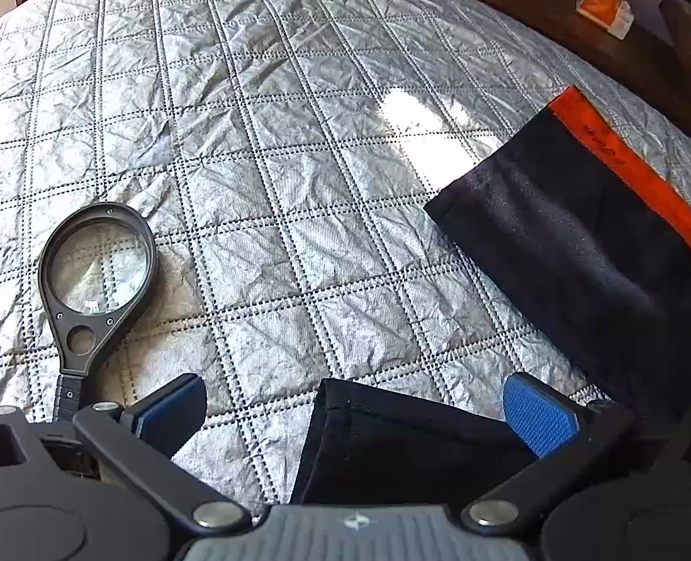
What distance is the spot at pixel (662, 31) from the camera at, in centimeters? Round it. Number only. 95
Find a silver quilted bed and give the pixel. (245, 105)
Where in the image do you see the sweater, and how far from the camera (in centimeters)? not in frame
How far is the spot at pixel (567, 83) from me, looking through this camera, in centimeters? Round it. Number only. 41
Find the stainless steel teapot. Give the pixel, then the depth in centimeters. not in view
